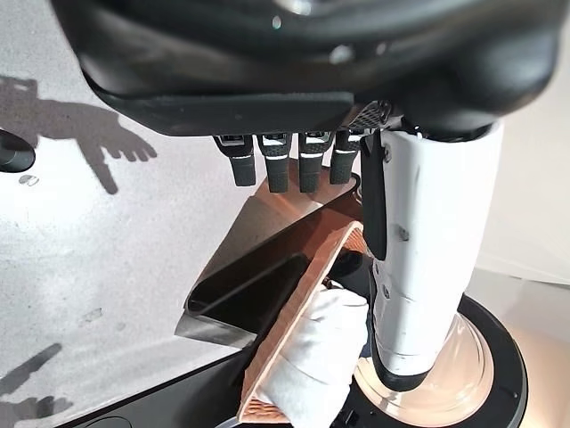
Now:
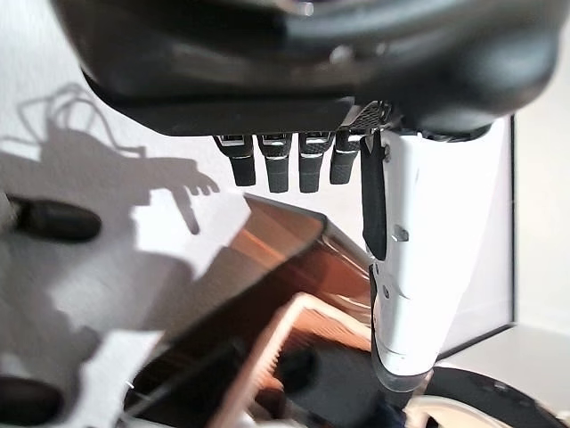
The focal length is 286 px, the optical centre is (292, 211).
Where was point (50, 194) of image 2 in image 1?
[142, 142]
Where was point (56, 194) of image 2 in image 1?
[146, 143]
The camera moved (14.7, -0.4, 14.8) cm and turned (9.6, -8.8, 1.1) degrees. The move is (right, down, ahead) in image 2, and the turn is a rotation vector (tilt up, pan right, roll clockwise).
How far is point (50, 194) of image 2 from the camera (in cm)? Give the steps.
Same point in image 1: (142, 142)
Lens distortion: small
With the camera's turn undone = (142, 142) rotated by (-9.6, 8.8, -1.1) degrees = (196, 196)
Disparity in x = 196 - 50 = 146 px
Pixels from centre = 196 - 292 = -96 px
Depth = (focal length * move right - pixels from centre * move ahead) / disparity = (286 * 14.7 - (-96) * 14.8) / 146 = (4204.2 - (-1420.8)) / 146 = 5625 / 146 = 38.5 cm
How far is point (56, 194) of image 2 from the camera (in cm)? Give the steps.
Same point in image 1: (146, 143)
Lens distortion: small
With the camera's turn undone = (146, 143) rotated by (-9.6, 8.8, -1.1) degrees = (200, 197)
Disparity in x = 200 - 56 = 144 px
Pixels from centre = 200 - 292 = -92 px
Depth = (focal length * move right - pixels from centre * move ahead) / disparity = (286 * 14.7 - (-92) * 14.8) / 144 = (4204.2 - (-1361.6)) / 144 = 5565.8 / 144 = 38.7 cm
